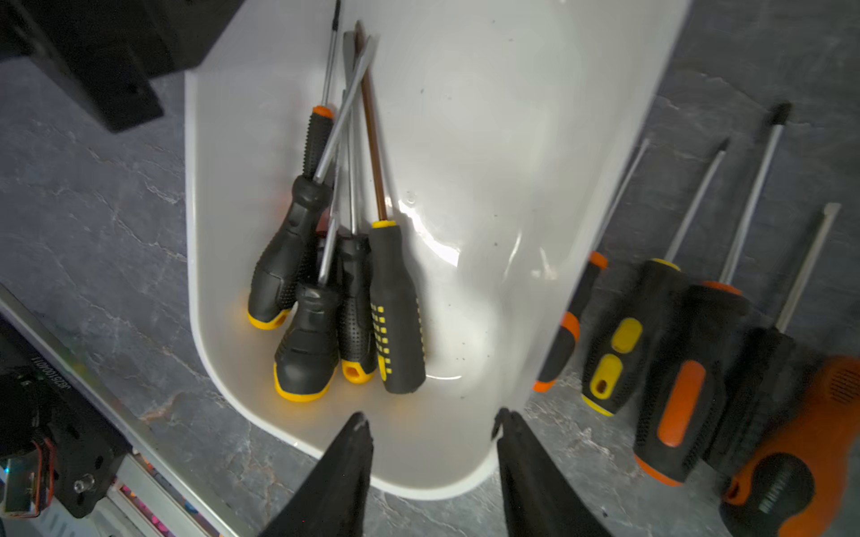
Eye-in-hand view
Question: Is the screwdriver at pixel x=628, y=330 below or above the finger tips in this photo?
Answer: above

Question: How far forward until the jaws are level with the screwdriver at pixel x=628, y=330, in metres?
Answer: 0.066

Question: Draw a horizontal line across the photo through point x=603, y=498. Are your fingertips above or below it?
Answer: above

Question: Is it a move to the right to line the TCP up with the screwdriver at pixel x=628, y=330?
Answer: yes

